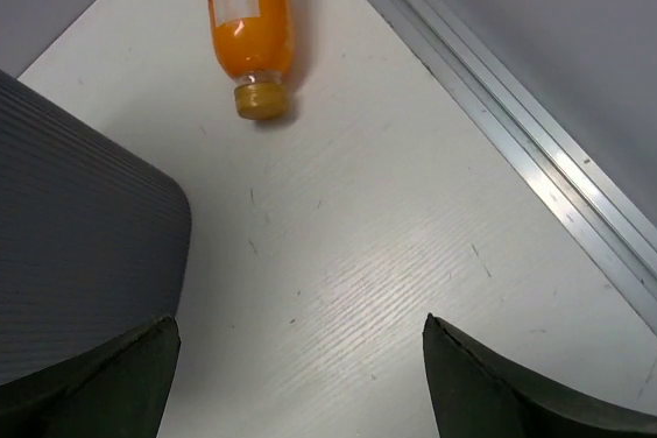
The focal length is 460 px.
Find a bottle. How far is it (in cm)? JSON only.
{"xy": [251, 19], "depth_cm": 32.2}
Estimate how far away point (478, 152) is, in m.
0.315
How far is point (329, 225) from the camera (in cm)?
34.5
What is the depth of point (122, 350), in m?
0.109
